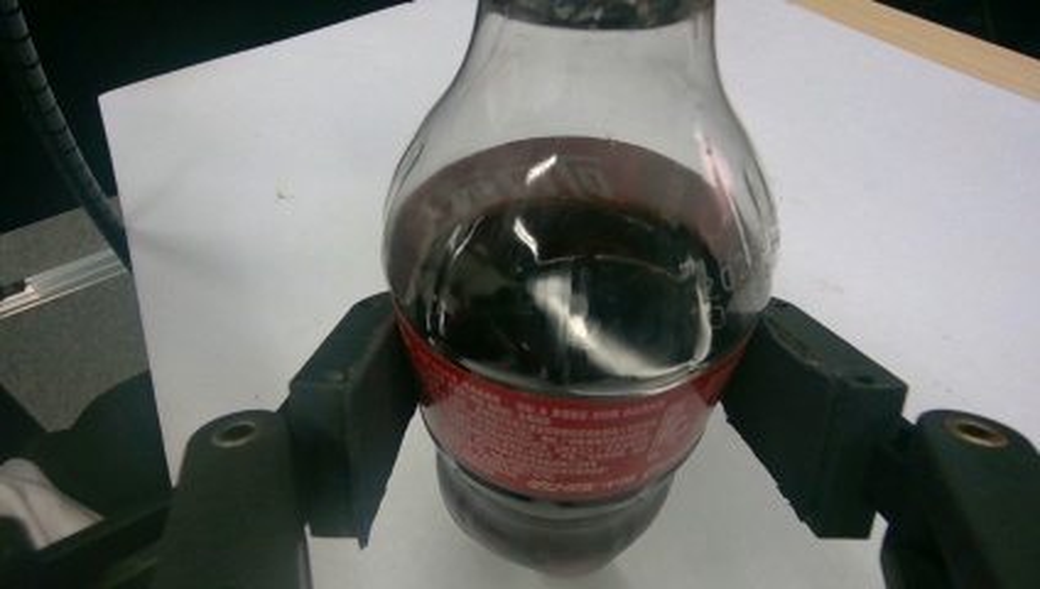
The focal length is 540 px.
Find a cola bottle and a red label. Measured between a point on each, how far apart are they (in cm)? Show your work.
Cola bottle: at (580, 241), depth: about 7.0 cm
Red label: at (558, 447), depth: about 7.6 cm
Offset across the image: about 2.9 cm
Depth offset = 7.6 - 7.0 = 0.6 cm
Distance = sqrt(offset across the image^2 + depth offset^2) = sqrt(2.9^2 + 0.6^2) = 3.0 cm
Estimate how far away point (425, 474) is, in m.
0.196
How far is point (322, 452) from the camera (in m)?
0.070
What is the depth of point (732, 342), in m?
0.077
